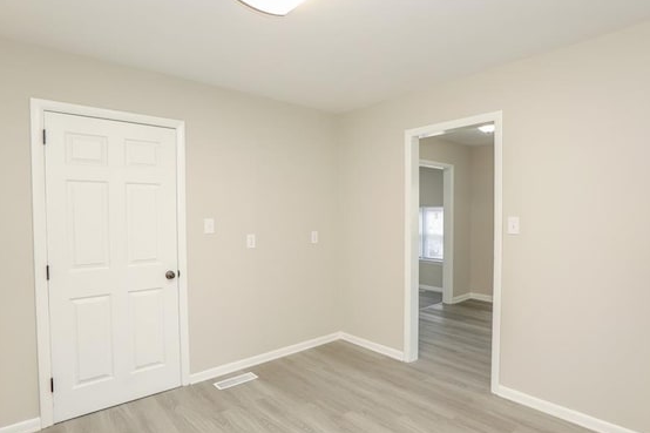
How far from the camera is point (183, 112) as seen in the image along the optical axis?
9.97ft

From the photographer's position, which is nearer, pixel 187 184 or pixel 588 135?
pixel 588 135

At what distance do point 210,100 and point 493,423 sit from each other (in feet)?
10.6

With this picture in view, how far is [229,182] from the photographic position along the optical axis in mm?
3301

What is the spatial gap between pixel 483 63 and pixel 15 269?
11.3 ft

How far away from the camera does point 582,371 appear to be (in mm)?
2352

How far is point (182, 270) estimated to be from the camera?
303cm

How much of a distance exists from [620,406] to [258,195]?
3.07 m

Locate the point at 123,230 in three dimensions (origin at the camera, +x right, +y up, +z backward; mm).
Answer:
(-1481, -107, -2774)

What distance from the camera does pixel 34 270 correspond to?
95.8 inches

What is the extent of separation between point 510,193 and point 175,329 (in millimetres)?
2819

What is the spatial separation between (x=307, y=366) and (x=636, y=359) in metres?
2.44

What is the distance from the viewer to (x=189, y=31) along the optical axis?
2270mm

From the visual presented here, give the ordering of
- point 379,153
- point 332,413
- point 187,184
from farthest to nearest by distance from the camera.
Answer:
point 379,153 → point 187,184 → point 332,413

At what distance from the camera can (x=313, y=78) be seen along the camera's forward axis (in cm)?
302

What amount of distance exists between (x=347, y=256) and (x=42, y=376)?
2.74 m

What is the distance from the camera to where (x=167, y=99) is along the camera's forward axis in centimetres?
296

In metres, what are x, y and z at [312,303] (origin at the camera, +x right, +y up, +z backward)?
(-0.13, -0.93, -3.93)

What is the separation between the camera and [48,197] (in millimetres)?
2489

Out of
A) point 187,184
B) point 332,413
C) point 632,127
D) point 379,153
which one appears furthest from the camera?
point 379,153

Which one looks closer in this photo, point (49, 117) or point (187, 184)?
point (49, 117)

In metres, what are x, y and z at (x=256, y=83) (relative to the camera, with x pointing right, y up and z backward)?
(-0.57, 1.11, -3.16)
